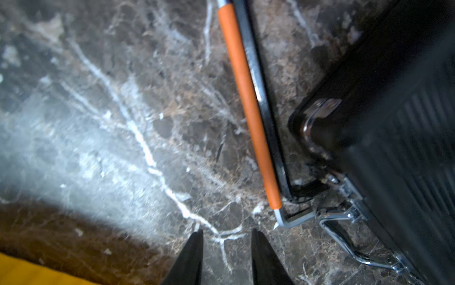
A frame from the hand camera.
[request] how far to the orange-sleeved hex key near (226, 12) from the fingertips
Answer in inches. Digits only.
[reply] 5.3
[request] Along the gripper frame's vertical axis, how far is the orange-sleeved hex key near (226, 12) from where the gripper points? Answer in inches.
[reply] up: 4.5
